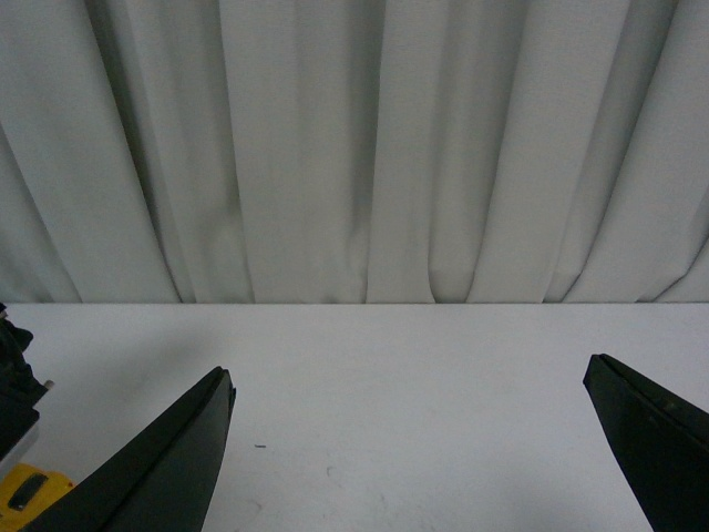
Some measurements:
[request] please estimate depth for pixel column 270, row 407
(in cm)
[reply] about 40.7 cm
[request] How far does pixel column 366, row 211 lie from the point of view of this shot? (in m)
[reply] about 0.469 m
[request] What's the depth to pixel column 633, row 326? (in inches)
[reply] about 19.9 in
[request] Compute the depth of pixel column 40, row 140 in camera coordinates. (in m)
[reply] about 0.412 m
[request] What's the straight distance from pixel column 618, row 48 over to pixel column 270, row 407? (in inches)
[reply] about 17.5 in
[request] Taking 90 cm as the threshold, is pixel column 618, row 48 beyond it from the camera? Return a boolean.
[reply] false
